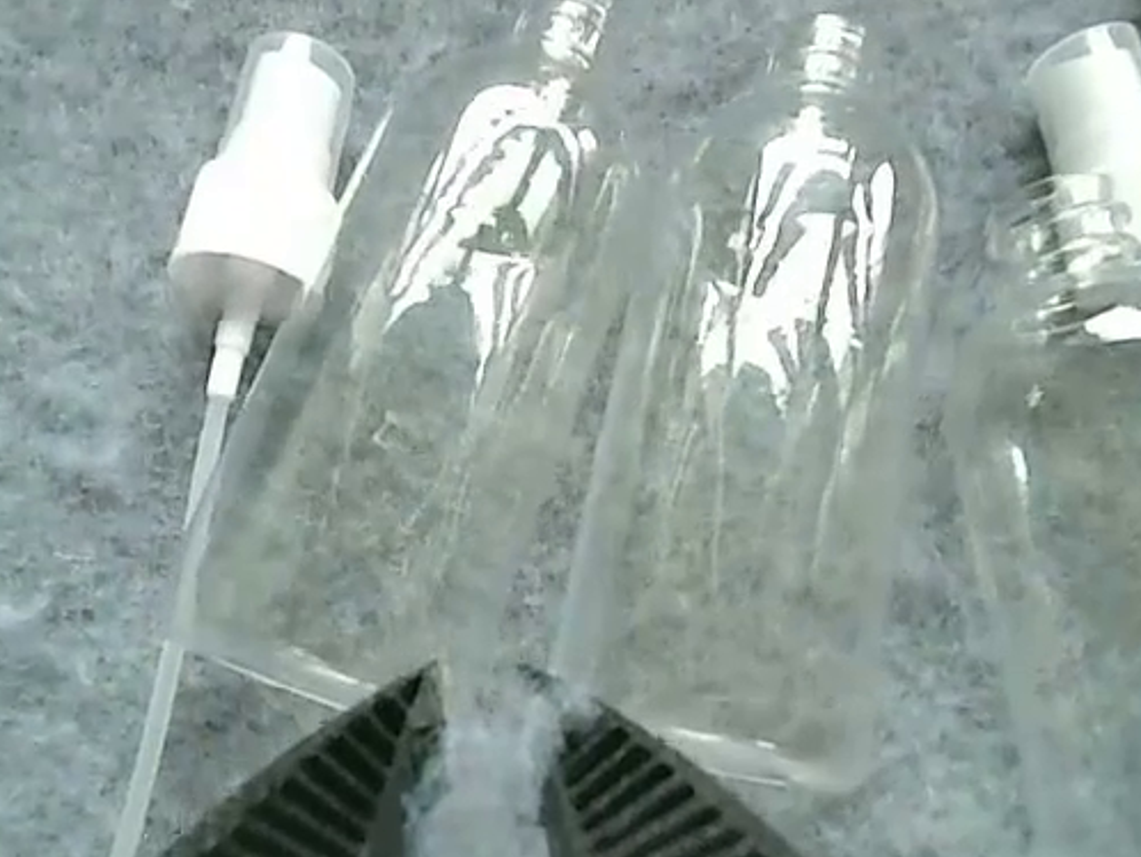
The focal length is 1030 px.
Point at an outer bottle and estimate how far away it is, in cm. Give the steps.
Pixel: (365, 528)
Edges: (324, 298), (581, 391)
Apparent size = sqrt((581 - 324)**2 + (391 - 298)**2) = 273 px
True size ~ 4.3 cm
Depth = focal length * true size / apparent size = 1030 * 4.3 / 273 = 16.2 cm
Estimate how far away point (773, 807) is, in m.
0.152
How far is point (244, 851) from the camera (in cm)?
9.7
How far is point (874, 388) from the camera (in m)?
0.164
